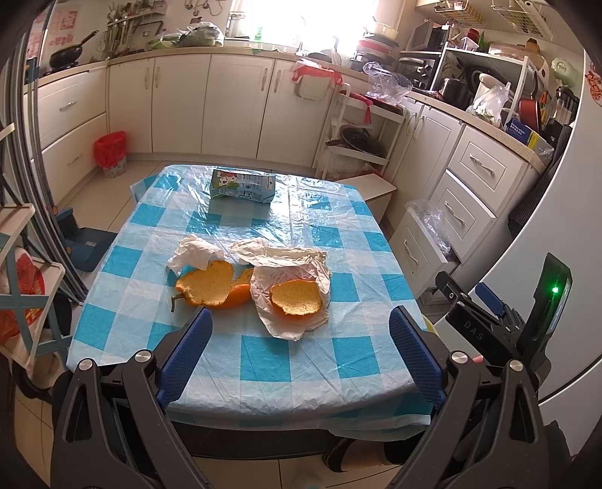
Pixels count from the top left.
farther item, pixel 137,251 vs pixel 477,331:
pixel 137,251
estimated depth of pixel 232,236:
37.2 cm
estimated 3D distance, pixel 232,236 to pixel 294,260:
11.9 cm
farthest of pixel 294,260 and pixel 289,412:
pixel 294,260
viewer distance to pixel 351,146:
117.9 cm
